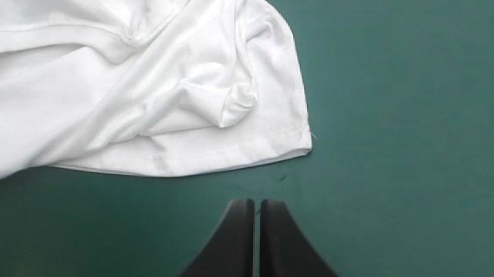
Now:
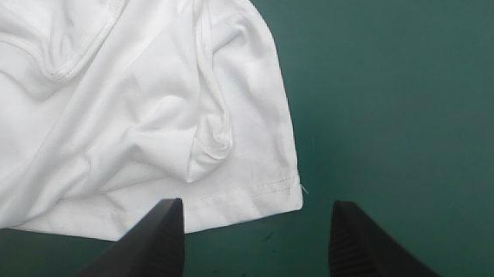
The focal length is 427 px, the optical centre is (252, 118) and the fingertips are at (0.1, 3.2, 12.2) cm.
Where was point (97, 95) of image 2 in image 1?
[158, 60]
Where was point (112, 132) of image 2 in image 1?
[165, 87]
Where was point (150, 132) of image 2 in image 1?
[195, 84]
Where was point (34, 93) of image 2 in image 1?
[111, 57]
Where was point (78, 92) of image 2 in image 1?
[144, 57]
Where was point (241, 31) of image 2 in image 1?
[268, 26]
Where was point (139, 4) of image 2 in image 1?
[197, 4]
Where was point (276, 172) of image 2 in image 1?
[290, 124]
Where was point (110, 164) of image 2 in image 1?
[160, 107]
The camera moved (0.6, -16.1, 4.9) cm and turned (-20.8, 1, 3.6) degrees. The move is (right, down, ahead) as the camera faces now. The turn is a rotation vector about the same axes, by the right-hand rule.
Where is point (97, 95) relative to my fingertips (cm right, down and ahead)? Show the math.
Same point in image 1: (158, 60)
Lens distortion: small
Corrected for the turn = (158, 60) rotated by (20.8, -1, -3.6) degrees = (129, -107)
Shift in y = -107 − 95 = -202 px
Pixels from centre = -107 − 118 = -225 px
Depth = (focal length × move down − pixels from centre × move ahead) ÷ shift = (427 × (-16.1) − (-225) × 4.9) ÷ (-202) = (-6874.7 − (-1102.5)) ÷ (-202) = -5772.2 ÷ (-202) = 28.6 cm
Right of the camera = (x − centre x) × depth ÷ focal length = (97 − 252) × 28.6 ÷ 427 = -10.4 cm
Down from the camera = (y − centre y) × depth ÷ focal length = (95 − 118) × 28.6 ÷ 427 = -1.5 cm
Offset = (right, down, depth) − fingertips = (-10.4, -1.5, 28.6) − (0.1, 3.2, 12.2) = (-10.5, -4.7, 16.4) cm
Between the fingers? no
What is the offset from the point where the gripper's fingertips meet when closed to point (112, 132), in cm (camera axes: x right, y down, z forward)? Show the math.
Same point in image 1: (165, 87)
Lens distortion: small
Corrected for the turn = (165, 87) rotated by (20.8, -1, -3.6) degrees = (141, -74)
Shift in y = -74 − 132 = -206 px
Pixels from centre = -74 − 118 = -192 px
Depth = (focal length × move down − pixels from centre × move ahead) ÷ shift = (427 × (-16.1) − (-192) × 4.9) ÷ (-206) = (-6874.7 − (-940.8)) ÷ (-206) = -5933.9 ÷ (-206) = 28.8 cm
Right of the camera = (x − centre x) × depth ÷ focal length = (112 − 252) × 28.8 ÷ 427 = -9.4 cm
Down from the camera = (y − centre y) × depth ÷ focal length = (132 − 118) × 28.8 ÷ 427 = 0.9 cm
Offset = (right, down, depth) − fingertips = (-9.4, 0.9, 28.8) − (0.1, 3.2, 12.2) = (-9.5, -2.3, 16.6) cm
Between the fingers? no
